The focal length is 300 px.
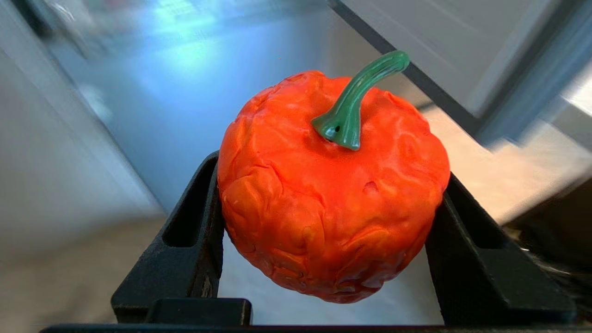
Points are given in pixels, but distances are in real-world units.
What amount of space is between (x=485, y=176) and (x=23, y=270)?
193.1cm

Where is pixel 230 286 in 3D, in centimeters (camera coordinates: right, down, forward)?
(-23.4, 43.0, 106.2)

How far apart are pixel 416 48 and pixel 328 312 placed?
89.9cm

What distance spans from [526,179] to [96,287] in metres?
1.854

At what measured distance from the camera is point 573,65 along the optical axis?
1.025 ft

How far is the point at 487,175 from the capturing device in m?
1.381

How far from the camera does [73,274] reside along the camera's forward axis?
43.51 inches

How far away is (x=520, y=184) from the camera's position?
1356 mm

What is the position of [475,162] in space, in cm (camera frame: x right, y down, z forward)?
(85.7, -1.5, 142.2)

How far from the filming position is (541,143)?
4.893ft

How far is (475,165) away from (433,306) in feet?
2.382

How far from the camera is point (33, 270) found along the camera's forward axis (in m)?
1.100

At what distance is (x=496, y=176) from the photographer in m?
1.378

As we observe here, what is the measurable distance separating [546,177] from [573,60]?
4.576ft

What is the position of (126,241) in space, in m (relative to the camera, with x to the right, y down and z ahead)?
(-0.669, 0.300, 1.177)

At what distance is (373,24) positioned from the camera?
510 millimetres

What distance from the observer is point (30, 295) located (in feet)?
3.465
